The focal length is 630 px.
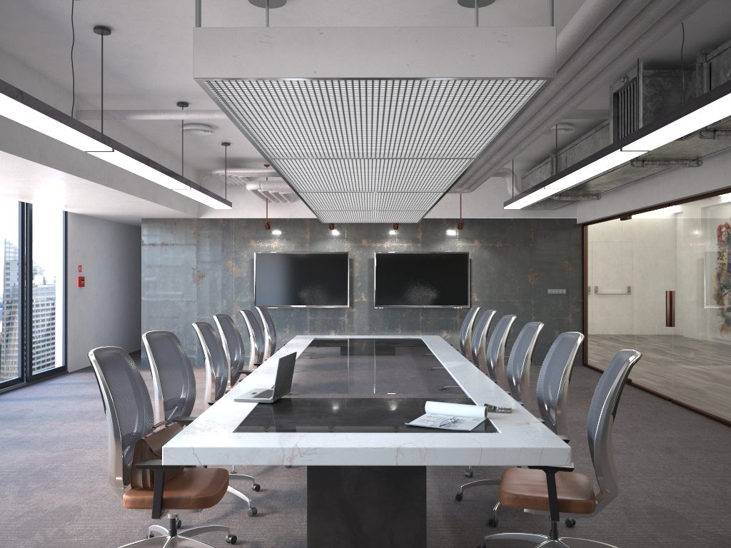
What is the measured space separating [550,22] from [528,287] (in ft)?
29.0

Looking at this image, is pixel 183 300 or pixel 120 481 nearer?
pixel 120 481

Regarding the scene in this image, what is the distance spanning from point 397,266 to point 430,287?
2.22 ft

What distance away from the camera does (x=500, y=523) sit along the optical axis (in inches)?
156

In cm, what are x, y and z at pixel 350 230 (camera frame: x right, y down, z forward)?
(-26, -76, 1090)

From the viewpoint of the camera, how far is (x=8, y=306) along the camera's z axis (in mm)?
8582

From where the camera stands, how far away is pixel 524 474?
346cm

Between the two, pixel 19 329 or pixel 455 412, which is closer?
pixel 455 412

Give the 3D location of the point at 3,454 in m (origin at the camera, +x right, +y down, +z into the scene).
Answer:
(-3.12, 1.56, 5.46)

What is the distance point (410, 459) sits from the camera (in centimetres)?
294

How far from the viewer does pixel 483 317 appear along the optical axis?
7.13 metres

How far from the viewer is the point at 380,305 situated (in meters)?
10.8

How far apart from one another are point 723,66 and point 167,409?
468 centimetres

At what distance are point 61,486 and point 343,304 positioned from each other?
6.49m

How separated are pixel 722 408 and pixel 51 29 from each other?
7115 mm

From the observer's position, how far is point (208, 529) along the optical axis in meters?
3.52

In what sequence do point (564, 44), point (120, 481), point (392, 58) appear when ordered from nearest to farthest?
point (392, 58)
point (120, 481)
point (564, 44)

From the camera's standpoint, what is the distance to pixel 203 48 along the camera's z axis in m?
2.39

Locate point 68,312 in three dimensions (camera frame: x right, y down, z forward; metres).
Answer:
(-4.74, 0.61, 10.09)

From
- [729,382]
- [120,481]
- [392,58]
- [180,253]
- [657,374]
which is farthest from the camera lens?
[180,253]

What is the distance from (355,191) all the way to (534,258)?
6047 millimetres

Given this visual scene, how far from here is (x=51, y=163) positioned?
19.2 feet

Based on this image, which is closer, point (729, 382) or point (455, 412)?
point (455, 412)
